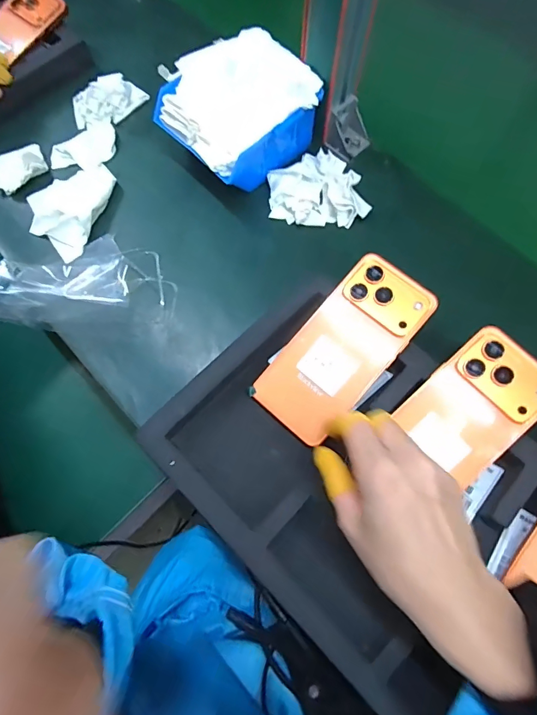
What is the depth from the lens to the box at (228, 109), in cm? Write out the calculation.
Edges: (181, 57), (297, 158)
Physical size across the view ≈ 16.3 cm
Size in the image = sqrt((297 - 181)^2 + (158 - 57)^2) = 154 px
Focal length ≈ 410 px
Depth = focal length * physical size / size in the image = 410 * 16.3 / 154 = 43.4 cm
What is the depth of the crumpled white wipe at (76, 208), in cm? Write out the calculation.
Edges: (105, 166), (59, 256)
Physical size across the view ≈ 10.8 cm
Size in the image = sqrt((105 - 59)^2 + (256 - 166)^2) = 101 px
Depth = focal length * physical size / size in the image = 410 * 10.8 / 101 = 43.8 cm
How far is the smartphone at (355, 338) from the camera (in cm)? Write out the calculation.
Edges: (407, 275), (279, 422)
Physical size across the view ≈ 16.5 cm
Size in the image = sqrt((407 - 279)^2 + (422 - 275)^2) = 195 px
Depth = focal length * physical size / size in the image = 410 * 16.5 / 195 = 34.7 cm
